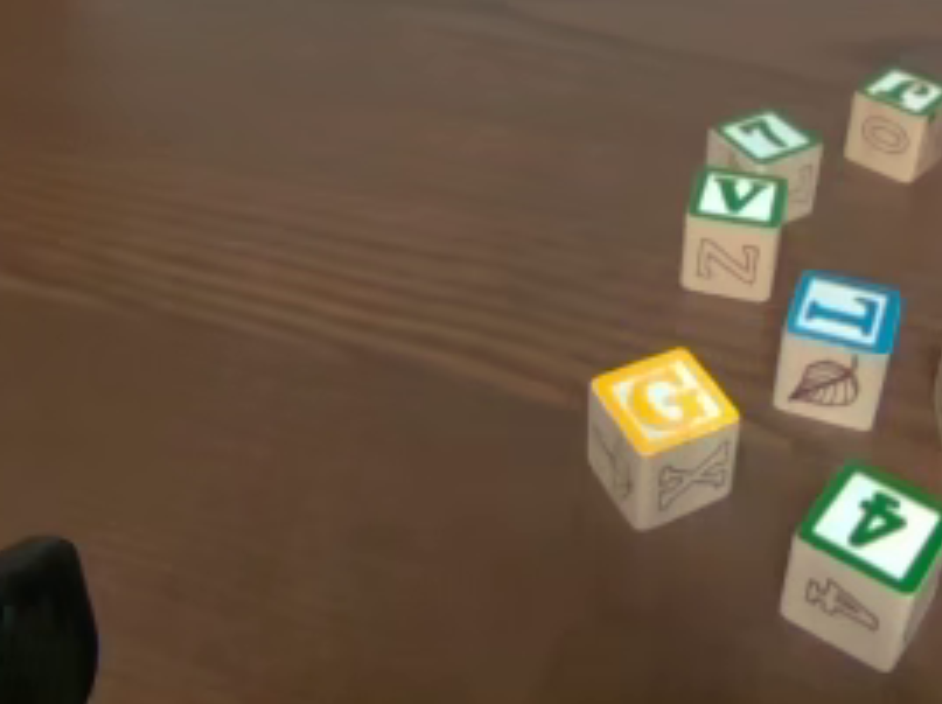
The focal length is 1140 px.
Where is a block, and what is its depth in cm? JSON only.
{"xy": [873, 537], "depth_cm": 26.2}
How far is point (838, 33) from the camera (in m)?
0.54
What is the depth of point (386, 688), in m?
0.26
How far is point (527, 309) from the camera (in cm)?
36.9
